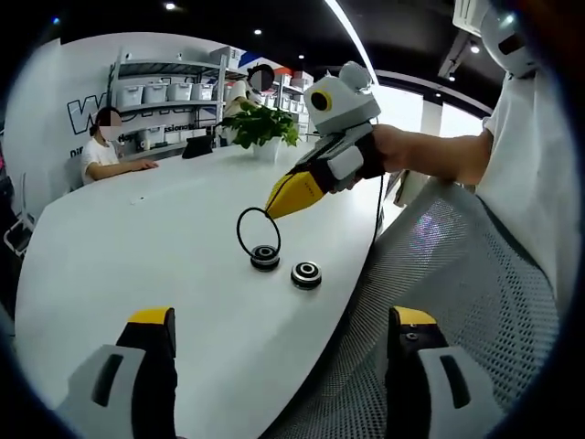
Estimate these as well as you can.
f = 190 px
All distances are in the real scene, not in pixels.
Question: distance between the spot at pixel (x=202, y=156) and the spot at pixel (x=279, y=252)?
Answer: 38.5 in

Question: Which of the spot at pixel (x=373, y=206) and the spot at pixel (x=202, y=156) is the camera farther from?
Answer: the spot at pixel (x=202, y=156)

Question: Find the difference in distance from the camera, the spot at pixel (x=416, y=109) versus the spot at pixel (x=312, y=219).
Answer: 127.7 in

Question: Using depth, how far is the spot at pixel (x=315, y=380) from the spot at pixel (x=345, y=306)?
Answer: 4.2 in

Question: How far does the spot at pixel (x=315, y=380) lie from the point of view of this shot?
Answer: 5.6 in

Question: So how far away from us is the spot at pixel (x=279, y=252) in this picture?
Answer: 12.5 in

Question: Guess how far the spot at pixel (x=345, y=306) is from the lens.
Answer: 8.9 in

